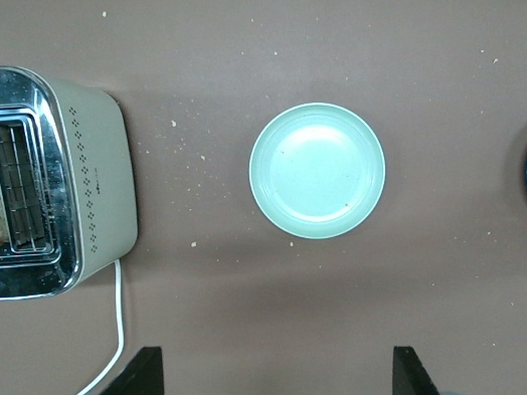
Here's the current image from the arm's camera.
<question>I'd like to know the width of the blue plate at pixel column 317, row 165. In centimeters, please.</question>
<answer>Around 19.9 cm, I'd say.</answer>
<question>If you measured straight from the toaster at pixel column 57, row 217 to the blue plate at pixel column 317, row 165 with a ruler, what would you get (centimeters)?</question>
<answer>roughly 33.9 cm</answer>
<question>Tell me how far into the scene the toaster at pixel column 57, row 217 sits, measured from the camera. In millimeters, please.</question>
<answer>412 mm or so.</answer>
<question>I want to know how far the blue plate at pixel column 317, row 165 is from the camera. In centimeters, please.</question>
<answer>Approximately 58.5 cm.</answer>
